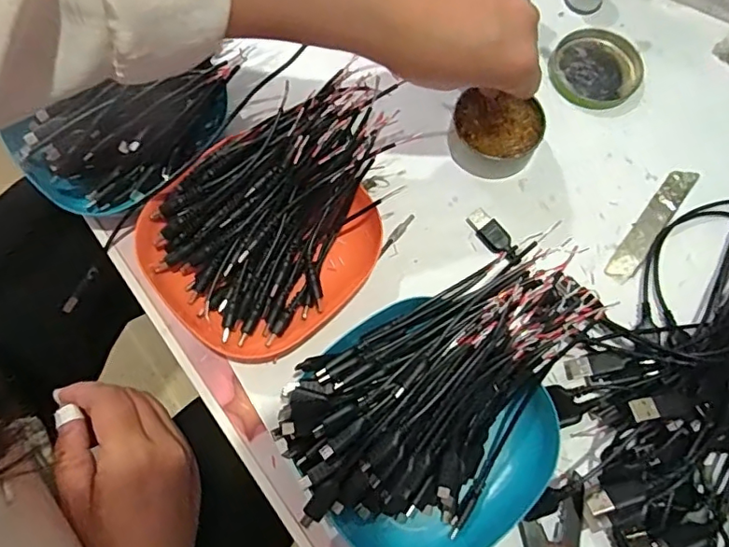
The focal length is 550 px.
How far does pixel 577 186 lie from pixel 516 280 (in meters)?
0.12

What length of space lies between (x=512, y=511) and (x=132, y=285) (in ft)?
0.92

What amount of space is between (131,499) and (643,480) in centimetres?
28.5

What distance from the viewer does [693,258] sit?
1.229ft

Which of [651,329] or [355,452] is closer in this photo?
[355,452]

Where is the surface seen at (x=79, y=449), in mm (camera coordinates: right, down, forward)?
(-164, 102, 316)

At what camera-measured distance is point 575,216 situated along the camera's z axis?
387 mm

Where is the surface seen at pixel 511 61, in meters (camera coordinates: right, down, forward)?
(0.080, -0.115, 0.297)

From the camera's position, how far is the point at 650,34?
43.9cm

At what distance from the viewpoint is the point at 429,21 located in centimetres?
27.5

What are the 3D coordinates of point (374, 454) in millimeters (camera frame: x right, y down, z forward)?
(6, 99, 302)

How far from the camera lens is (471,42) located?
285 mm

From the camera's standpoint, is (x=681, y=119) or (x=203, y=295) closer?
(x=203, y=295)

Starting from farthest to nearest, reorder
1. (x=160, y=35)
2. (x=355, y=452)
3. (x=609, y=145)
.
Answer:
1. (x=609, y=145)
2. (x=355, y=452)
3. (x=160, y=35)

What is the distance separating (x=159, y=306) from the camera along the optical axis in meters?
0.37

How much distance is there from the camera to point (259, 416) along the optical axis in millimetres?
344

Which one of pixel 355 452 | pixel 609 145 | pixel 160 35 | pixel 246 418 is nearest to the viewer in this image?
pixel 160 35

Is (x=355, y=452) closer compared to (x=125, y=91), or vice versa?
(x=355, y=452)

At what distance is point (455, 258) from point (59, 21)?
26.1 centimetres

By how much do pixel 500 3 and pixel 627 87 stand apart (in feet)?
0.58

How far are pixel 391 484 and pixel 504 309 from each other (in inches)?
4.61

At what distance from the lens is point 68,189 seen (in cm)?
38.1

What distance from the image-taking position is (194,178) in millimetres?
357
